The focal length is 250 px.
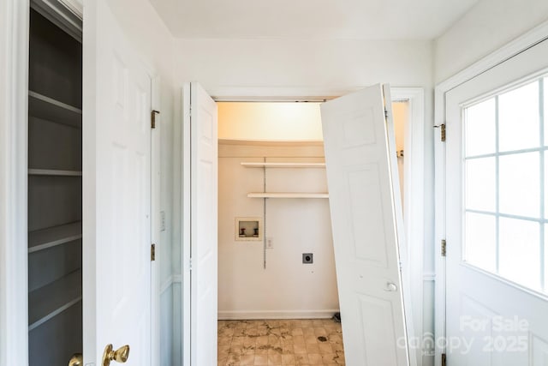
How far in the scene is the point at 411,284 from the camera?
5.59 ft

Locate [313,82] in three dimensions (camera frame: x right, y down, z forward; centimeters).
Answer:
(27, -69, 173)

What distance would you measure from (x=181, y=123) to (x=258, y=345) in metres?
2.06

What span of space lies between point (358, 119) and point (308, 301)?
2.16 metres

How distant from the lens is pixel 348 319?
1.62 metres

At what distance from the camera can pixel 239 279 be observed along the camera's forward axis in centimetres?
279

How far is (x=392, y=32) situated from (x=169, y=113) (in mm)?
1551

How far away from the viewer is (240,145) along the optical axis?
9.07 ft

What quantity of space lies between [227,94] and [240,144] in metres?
1.04

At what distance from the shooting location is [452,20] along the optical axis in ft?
4.95

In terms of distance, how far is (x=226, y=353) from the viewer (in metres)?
2.21

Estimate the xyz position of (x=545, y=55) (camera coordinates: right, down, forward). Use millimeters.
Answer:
(1110, -522, 1028)

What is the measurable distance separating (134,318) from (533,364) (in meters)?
1.71

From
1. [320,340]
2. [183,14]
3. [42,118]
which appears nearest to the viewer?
[42,118]

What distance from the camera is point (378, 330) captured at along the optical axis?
1.48 m

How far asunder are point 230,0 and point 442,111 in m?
1.46

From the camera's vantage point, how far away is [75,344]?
4.45 ft

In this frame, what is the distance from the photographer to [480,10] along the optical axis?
135 centimetres

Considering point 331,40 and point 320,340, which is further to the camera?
point 320,340

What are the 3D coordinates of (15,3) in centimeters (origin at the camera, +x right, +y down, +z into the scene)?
(-69, -48, 67)

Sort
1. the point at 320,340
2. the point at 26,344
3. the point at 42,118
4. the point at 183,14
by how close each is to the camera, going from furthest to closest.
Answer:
the point at 320,340 > the point at 183,14 > the point at 42,118 > the point at 26,344

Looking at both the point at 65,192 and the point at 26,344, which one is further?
the point at 65,192

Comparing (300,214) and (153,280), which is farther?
(300,214)
